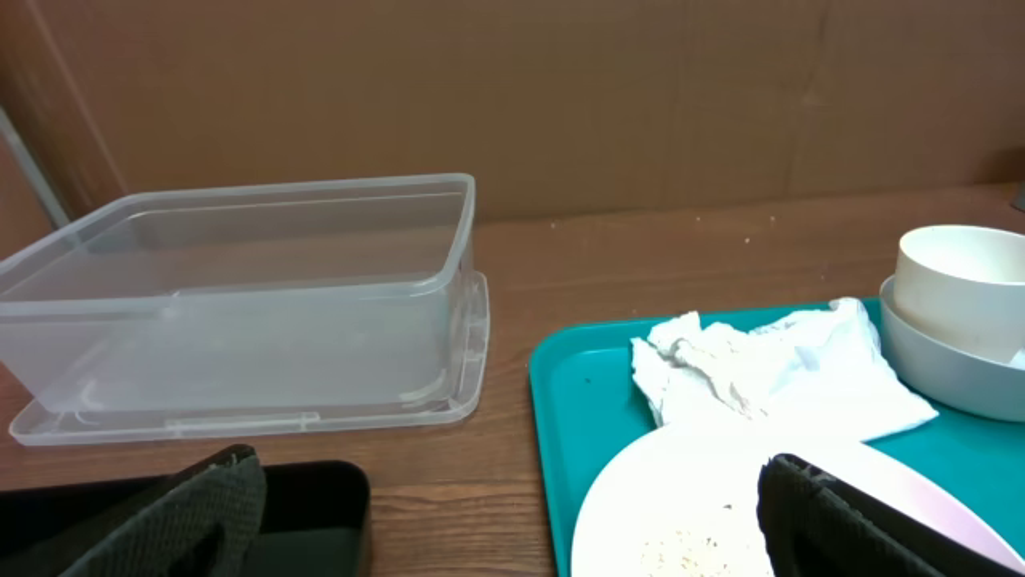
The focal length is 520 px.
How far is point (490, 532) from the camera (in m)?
0.266
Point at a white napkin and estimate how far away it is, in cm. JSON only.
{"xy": [798, 375], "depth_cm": 31.9}
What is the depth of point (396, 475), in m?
0.303
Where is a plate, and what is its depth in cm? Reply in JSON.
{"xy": [667, 491], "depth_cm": 26.1}
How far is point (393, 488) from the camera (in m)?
0.295
